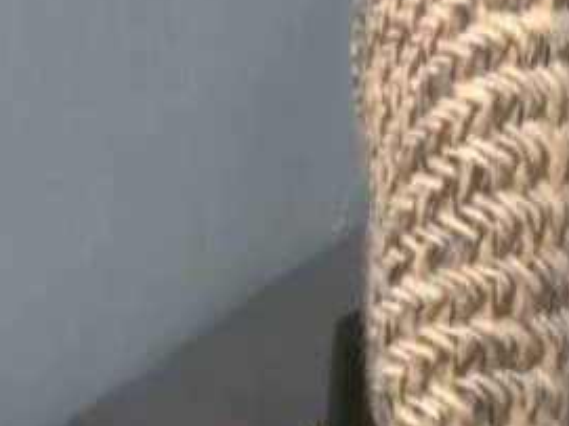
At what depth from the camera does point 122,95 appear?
0.600 meters

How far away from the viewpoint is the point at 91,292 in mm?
649

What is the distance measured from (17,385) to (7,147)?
0.569 feet

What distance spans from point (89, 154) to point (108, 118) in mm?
28

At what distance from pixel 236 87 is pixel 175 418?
0.232 meters

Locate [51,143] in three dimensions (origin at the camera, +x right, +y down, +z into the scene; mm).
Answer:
(-186, -40, 590)

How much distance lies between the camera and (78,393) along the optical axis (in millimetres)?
675

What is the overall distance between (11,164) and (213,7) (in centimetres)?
18.9

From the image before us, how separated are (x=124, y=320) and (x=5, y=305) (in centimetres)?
10.4

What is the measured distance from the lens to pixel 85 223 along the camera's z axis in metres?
0.623

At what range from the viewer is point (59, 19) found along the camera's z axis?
561 millimetres

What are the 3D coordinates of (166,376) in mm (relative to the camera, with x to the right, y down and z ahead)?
(-112, 120, 675)

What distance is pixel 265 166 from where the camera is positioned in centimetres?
68.0

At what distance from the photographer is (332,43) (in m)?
0.662

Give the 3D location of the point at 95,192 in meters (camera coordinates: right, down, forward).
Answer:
(-0.160, -0.012, 0.619)

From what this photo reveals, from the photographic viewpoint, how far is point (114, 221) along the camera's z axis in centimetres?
63.6

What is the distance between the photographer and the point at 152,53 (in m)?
0.598
